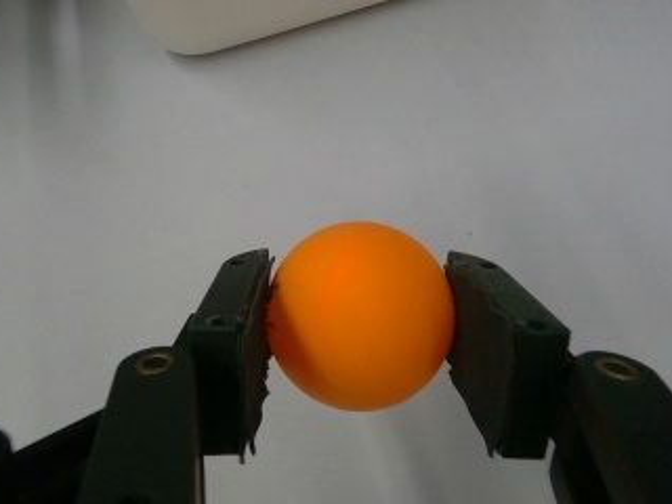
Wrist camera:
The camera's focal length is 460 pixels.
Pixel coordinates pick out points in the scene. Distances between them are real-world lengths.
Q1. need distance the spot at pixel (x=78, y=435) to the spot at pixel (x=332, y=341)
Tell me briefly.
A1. That's roughly 39 millimeters.

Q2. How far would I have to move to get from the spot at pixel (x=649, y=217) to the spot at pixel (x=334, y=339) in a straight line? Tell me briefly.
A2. About 185 millimeters.

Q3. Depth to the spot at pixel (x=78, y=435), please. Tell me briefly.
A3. That's 61 millimeters.

